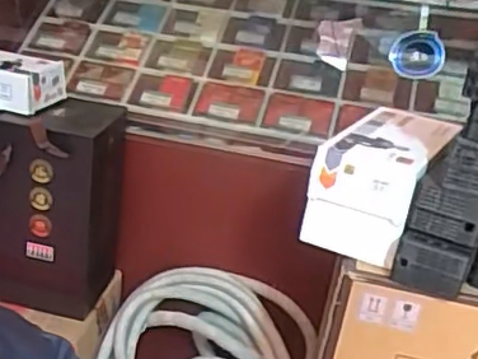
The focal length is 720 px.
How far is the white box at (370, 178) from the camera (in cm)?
94.6
